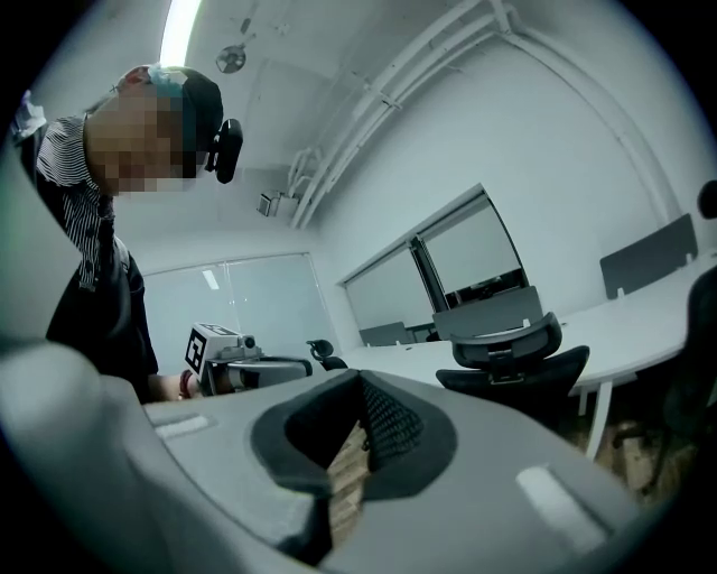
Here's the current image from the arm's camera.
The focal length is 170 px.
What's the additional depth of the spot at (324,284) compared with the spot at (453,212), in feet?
3.9
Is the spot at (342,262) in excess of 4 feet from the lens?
Yes
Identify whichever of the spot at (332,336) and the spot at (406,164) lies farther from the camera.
spot at (332,336)
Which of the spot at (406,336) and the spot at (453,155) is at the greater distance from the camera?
spot at (406,336)
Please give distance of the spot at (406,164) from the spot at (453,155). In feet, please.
1.5
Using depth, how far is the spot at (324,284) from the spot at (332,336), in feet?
2.5
